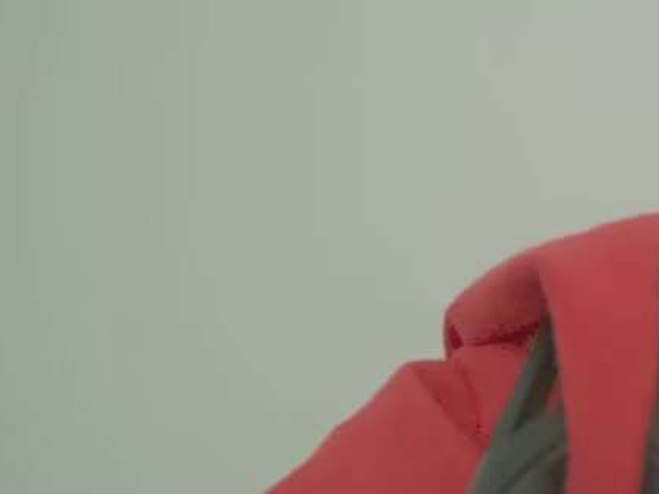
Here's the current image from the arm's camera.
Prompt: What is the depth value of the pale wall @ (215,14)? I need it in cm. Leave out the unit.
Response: 38.5

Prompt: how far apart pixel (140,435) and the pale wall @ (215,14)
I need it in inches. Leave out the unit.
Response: 8.7

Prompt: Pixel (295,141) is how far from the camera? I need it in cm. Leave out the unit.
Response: 38.4

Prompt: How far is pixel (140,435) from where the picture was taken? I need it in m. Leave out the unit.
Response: 0.443

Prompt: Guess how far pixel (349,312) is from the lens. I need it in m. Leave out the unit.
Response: 0.392

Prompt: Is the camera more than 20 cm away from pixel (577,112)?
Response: yes

